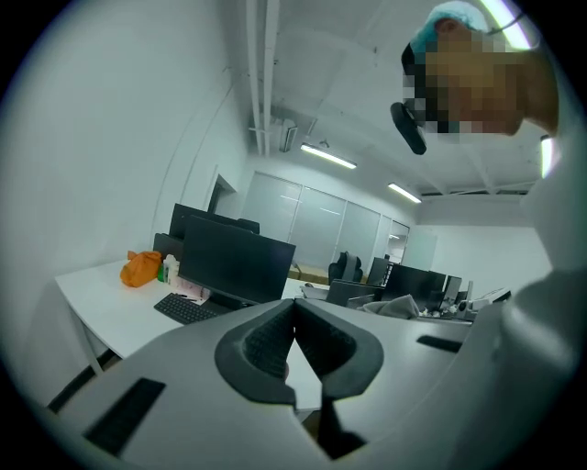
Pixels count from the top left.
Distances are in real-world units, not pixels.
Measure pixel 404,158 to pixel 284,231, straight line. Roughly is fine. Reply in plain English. About 3.3 metres.
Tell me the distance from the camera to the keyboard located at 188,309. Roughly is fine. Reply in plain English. 0.5 metres from the camera.
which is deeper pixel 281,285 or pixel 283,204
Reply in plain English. Pixel 283,204, by depth.
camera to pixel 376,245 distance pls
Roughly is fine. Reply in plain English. Roughly 3.6 metres.
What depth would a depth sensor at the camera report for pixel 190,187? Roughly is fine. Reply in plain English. Somewhere near 1.3 metres.
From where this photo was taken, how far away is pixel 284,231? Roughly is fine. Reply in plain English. It's about 3.2 metres away.
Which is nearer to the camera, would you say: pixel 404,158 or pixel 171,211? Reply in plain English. Pixel 171,211 is nearer the lens.
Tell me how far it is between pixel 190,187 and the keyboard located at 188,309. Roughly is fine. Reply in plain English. I get 1.3 metres.
